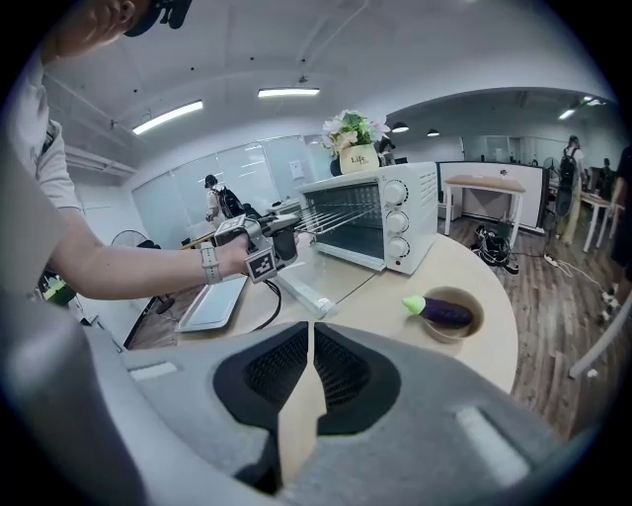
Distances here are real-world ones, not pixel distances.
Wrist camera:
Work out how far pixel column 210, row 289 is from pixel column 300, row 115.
Roughly 4.78m
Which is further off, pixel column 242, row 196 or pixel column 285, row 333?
Pixel column 242, row 196
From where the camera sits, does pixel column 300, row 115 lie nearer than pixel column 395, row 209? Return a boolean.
False
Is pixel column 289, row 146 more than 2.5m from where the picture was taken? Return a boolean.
True
